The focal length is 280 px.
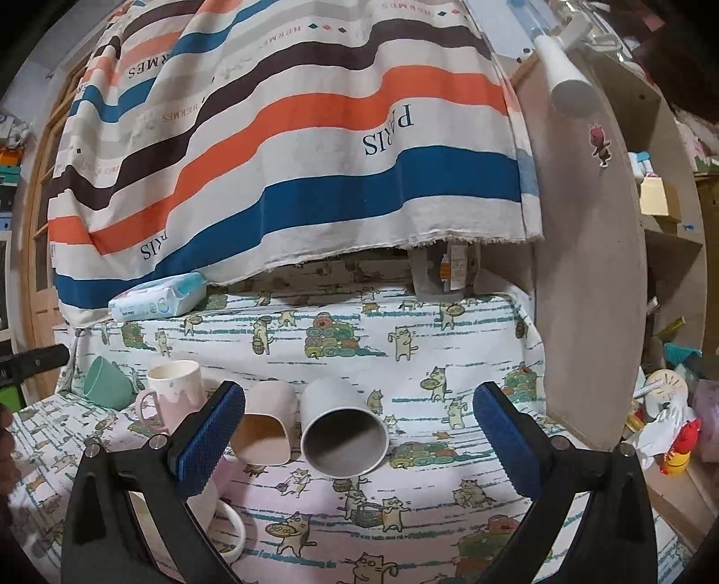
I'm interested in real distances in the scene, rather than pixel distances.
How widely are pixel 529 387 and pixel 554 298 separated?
5.83 inches

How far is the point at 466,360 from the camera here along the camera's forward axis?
371 mm

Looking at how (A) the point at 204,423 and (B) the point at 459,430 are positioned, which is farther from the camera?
(B) the point at 459,430

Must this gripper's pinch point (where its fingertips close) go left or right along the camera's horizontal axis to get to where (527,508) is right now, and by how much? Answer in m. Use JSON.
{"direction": "right", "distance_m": 0.142}

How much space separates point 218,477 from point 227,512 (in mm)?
44

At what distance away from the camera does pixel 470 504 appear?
0.589 ft

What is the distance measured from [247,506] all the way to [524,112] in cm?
58.6

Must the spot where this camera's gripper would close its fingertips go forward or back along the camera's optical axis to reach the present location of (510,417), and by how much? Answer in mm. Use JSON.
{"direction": "back", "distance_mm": 51}

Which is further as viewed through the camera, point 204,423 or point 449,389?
point 449,389

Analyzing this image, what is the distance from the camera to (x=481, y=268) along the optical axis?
1.484 feet

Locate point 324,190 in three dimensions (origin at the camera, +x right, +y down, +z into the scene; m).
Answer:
(-0.046, -0.149, 0.342)

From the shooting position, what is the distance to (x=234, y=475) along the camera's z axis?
0.230 m

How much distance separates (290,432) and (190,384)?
5.86 inches

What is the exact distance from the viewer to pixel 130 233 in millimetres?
425

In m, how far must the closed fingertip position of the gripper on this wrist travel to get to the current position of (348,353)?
0.248

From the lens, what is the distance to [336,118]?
337 mm

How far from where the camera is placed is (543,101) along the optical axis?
22.8cm

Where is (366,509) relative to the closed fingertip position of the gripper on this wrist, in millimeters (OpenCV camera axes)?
(5, 143, 62)

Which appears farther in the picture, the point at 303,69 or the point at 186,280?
the point at 186,280

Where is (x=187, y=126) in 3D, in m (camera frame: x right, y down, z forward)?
(-0.366, -0.375, 0.412)

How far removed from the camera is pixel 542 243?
12.53 inches

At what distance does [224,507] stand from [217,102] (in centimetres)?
59.3

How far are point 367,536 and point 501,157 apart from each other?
0.434 m

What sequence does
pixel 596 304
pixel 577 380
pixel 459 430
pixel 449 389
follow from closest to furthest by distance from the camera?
1. pixel 596 304
2. pixel 577 380
3. pixel 459 430
4. pixel 449 389

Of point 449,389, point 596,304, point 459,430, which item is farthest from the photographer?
point 449,389

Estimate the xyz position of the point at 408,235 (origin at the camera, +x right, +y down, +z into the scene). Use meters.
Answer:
(0.059, -0.081, 0.319)

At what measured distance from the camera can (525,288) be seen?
1.234 ft
